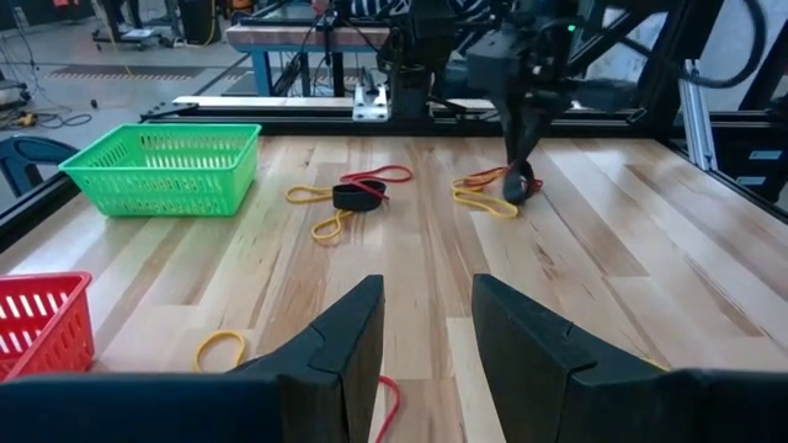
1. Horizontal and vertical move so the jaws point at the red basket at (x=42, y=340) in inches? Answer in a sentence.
The move is 7.1 inches left and 2.5 inches down.
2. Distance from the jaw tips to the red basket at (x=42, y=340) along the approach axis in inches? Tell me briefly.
Looks like 2.5 inches.
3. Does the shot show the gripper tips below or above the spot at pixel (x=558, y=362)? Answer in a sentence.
In the shot, the gripper tips are above the spot at pixel (x=558, y=362).
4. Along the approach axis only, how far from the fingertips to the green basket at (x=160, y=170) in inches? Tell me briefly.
9.5 inches from the fingertips.
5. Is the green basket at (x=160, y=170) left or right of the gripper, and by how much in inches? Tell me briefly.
8.5 inches left, approximately.
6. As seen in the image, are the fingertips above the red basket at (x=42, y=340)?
Yes.
